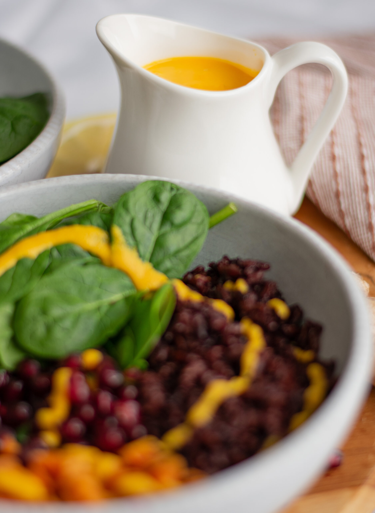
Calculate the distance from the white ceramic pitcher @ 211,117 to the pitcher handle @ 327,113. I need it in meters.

Around 0.060 m.

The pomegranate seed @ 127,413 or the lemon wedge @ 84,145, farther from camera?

The lemon wedge.

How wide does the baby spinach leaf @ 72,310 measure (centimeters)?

Around 3.1 cm.

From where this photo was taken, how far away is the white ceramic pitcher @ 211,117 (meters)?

Around 0.329 m.

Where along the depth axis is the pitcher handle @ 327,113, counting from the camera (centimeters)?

Around 35.4 cm.

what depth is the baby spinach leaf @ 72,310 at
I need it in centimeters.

Around 27.7 cm.

